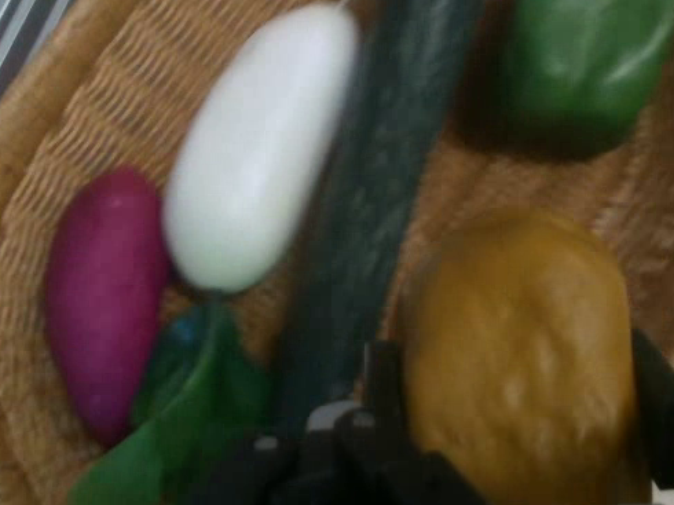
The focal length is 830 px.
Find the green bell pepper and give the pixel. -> (594, 28)
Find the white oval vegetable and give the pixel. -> (259, 152)
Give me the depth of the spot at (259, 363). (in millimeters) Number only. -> 366
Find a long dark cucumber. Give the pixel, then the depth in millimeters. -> (380, 171), 330 millimetres
